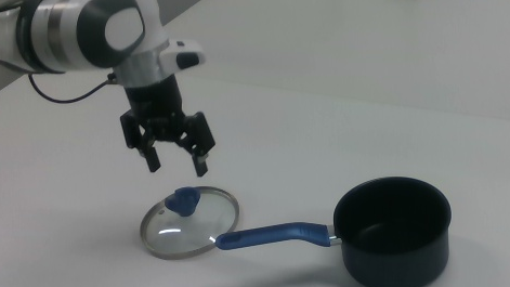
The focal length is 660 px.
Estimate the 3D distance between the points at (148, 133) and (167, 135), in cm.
3.3
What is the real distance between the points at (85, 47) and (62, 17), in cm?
4.6
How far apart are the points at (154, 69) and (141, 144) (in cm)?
15.9
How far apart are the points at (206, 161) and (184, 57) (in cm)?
16.9
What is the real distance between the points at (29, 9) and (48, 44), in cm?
6.1
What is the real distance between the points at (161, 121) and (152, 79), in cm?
8.4
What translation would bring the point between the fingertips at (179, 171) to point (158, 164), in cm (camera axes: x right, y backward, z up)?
-3.8, -2.2, 1.1
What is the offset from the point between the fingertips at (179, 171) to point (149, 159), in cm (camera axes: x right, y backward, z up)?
-4.7, -0.2, 1.9
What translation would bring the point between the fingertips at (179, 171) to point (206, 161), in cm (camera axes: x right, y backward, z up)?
4.8, 3.1, 1.7
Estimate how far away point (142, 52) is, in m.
0.905
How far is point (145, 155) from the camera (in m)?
1.039
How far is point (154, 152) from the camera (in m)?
1.053
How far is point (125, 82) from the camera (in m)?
0.927
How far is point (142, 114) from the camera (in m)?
0.955
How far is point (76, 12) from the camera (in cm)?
79.8
